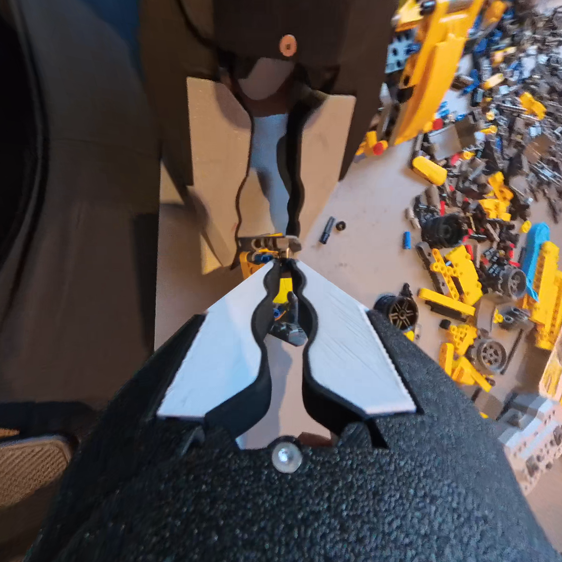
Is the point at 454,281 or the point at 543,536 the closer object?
the point at 543,536

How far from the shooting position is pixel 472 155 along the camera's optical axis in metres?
0.26

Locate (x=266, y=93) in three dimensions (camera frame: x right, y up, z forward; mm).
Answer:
(-7, 95, 136)

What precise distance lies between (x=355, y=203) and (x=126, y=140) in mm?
208

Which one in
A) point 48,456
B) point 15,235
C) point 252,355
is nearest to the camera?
point 252,355

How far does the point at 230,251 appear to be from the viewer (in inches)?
6.05

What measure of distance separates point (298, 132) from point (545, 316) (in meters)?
0.34

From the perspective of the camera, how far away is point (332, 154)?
133 mm

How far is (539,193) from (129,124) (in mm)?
435

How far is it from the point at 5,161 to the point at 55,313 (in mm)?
112

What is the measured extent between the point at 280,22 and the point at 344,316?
4.08 inches

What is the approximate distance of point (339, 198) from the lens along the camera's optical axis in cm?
21.2

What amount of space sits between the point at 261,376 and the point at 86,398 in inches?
9.47

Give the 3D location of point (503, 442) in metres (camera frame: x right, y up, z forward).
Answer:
(0.210, -0.152, 0.234)

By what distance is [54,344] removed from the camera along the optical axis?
0.718 feet

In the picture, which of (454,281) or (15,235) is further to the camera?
(454,281)

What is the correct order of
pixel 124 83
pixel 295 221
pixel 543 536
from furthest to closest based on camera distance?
pixel 124 83, pixel 295 221, pixel 543 536

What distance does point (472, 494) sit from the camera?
0.155 ft

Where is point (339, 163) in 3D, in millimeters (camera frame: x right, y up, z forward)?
(31, 61, 137)

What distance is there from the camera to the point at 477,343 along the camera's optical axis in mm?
251

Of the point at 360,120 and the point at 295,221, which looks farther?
the point at 295,221

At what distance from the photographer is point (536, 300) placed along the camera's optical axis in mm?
264

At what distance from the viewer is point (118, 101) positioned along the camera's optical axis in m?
0.24
